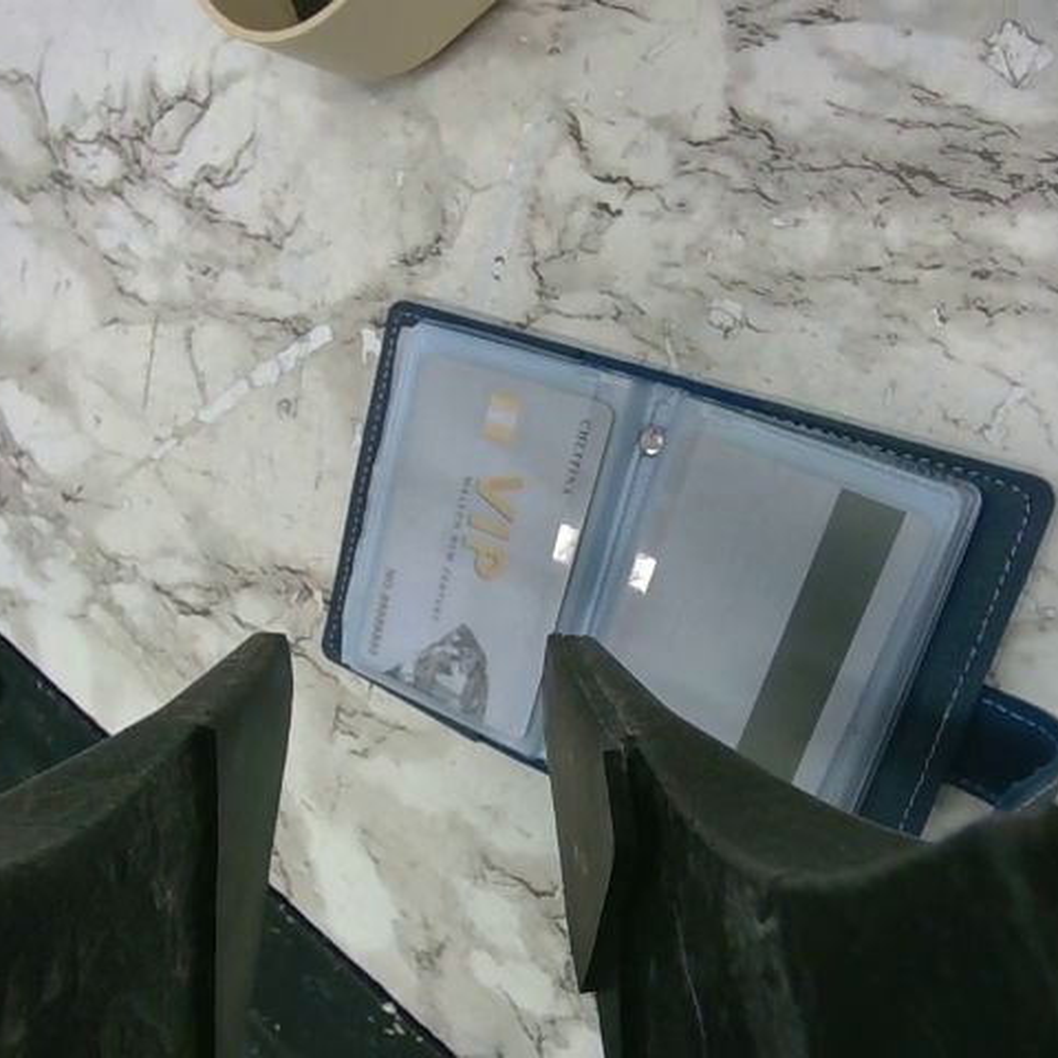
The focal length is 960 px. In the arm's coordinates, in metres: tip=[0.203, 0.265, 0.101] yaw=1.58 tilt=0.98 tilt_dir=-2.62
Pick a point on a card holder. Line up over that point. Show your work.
Card holder: pixel (609, 501)
Where the gripper would land: (640, 598)
Error right in the picture ≈ -0.008 m
Error up in the picture ≈ 0.021 m
Picture right, in the arm's axes = (cos(yaw), sin(yaw)) = (cos(1.58), sin(1.58)) = (-0.009, 1.000)
Picture up, in the arm's axes = (-sin(yaw), cos(yaw)) = (-1.000, -0.009)
Move = error right × picture right + error up × picture up = -0.008 × (-0.009, 1.000) + 0.021 × (-1.000, -0.009) = (-0.021, -0.008) m
New position = tip + move = (0.203, 0.265) + (-0.021, -0.008) = (0.182, 0.257) m
Distance to move = √((-0.021)² + (-0.008)²) = 0.022 m
Lined up before the move (within 0.02 m)? 0.022 ≥ 0.02, so no
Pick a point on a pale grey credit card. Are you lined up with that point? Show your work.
Pale grey credit card: pixel (499, 435)
Where the gripper would land: (640, 598)
Error right in the picture ≈ -0.036 m
Error up in the picture ≈ 0.036 m
Picture right, in the arm's axes = (cos(yaw), sin(yaw)) = (cos(1.58), sin(1.58)) = (-0.009, 1.000)
Picture up, in the arm's axes = (-sin(yaw), cos(yaw)) = (-1.000, -0.009)
Move = error right × picture right + error up × picture up = -0.036 × (-0.009, 1.000) + 0.036 × (-1.000, -0.009) = (-0.036, -0.036) m
New position = tip + move = (0.203, 0.265) + (-0.036, -0.036) = (0.167, 0.229) m
Distance to move = √((-0.036)² + (-0.036)²) = 0.051 m
Lined up (within 0.02 m)? 0.051 ≥ 0.02, so no
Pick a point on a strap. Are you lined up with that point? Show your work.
Strap: pixel (1017, 748)
Where the gripper would land: (640, 598)
Error right in the picture ≈ 0.074 m
Error up in the picture ≈ -0.026 m
Picture right, in the arm's axes = (cos(yaw), sin(yaw)) = (cos(1.58), sin(1.58)) = (-0.009, 1.000)
Picture up, in the arm's axes = (-sin(yaw), cos(yaw)) = (-1.000, -0.009)
Move = error right × picture right + error up × picture up = 0.074 × (-0.009, 1.000) + (-0.026) × (-1.000, -0.009) = (0.025, 0.074) m
New position = tip + move = (0.203, 0.265) + (0.025, 0.074) = (0.228, 0.339) m
Distance to move = √(0.025² + 0.074²) = 0.078 m
Lined up (within 0.02 m)? 0.078 ≥ 0.02, so no
